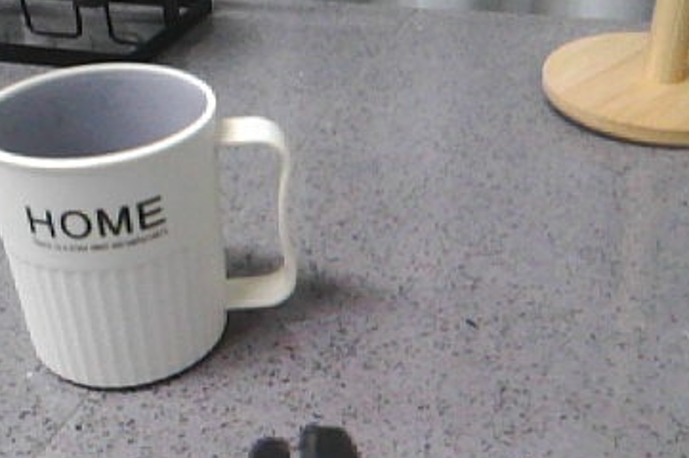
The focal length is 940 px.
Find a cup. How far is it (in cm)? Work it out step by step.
Pixel: (58, 126)
Edge pixels: (105, 65), (194, 361)
Size in the image = sqrt((194 - 105)^2 + (361 - 65)^2) = 309 px
Physical size ≈ 11.5 cm
Distance from the camera = focal length * physical size / size in the image = 940 * 11.5 / 309 = 35.0 cm
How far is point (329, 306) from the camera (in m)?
0.38
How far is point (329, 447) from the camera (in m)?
0.11
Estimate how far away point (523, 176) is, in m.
0.46
